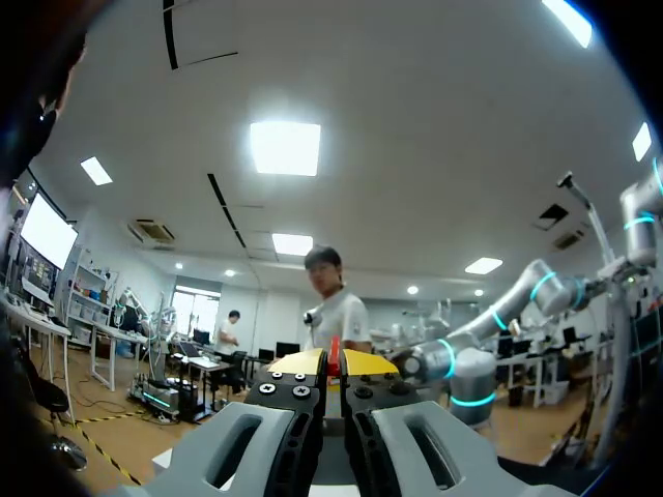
**Question:** Of the surface at (357, 129) and the surface at (199, 188), which one is farther from the camera?
**Answer:** The surface at (199, 188)

**Question:** Estimate the distance from the camera to the surface at (183, 299).
**Answer:** Approx. 4.68 m

**Question:** How far is the surface at (464, 234) from where the picture was taken?
**Answer:** Approx. 2.86 m

**Question:** What margin of depth does the surface at (291, 187) have over the surface at (175, 137)?
**Answer:** Approx. 0.79 m

**Question:** Let me know whether the surface at (296, 220) is farther from the camera than 2.1 m.
**Answer:** Yes

**Question:** Find the real distance, not the image one, between the surface at (291, 187) and the surface at (296, 220).
**Answer:** Approx. 0.59 m

**Question:** The surface at (357, 129) to the surface at (199, 188), how far?
**Answer:** Approx. 1.90 m

